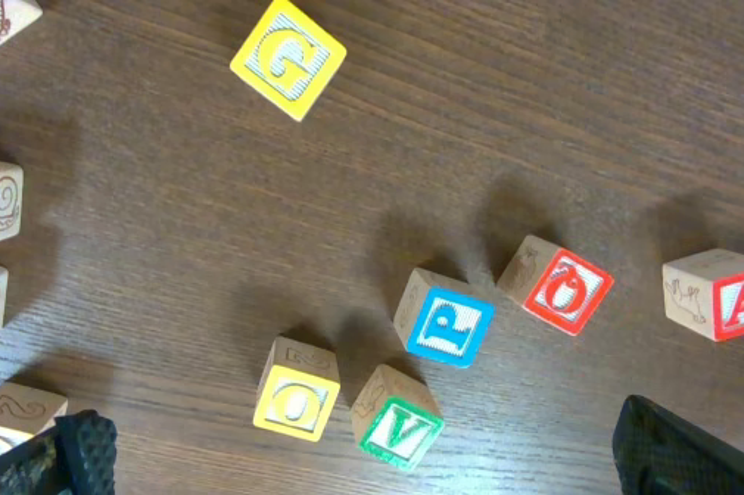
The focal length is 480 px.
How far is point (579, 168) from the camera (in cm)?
22.0
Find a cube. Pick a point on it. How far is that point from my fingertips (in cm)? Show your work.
Where the fingertips would meet: pixel (344, 435), depth ≈ 9.5 cm
Cube: pixel (288, 59), depth ≈ 16.8 cm
Forward = object depth - fingertip depth = 16.8 - 9.5 = 7.3 cm
Right of the fingertips ≈ -2.1 cm
Down from the fingertips ≈ -10.7 cm
Straight-line distance = √(forward² + right² + down²) = √(7.3² + (-2.1)² + (-10.7)²) = 13.1 cm
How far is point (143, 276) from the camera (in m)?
0.214
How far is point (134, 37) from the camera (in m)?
0.189
